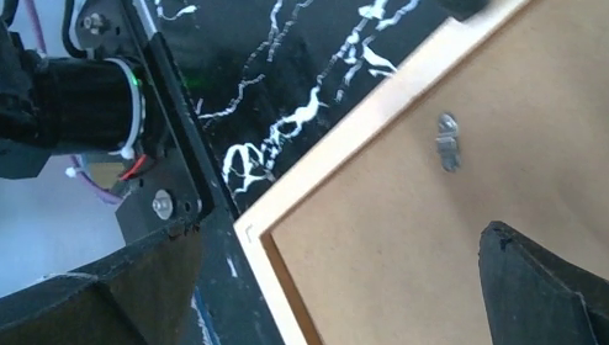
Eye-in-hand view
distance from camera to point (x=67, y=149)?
roughly 34.0 cm
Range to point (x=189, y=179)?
roughly 34.4 cm
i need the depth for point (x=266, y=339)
roughly 31.6 cm
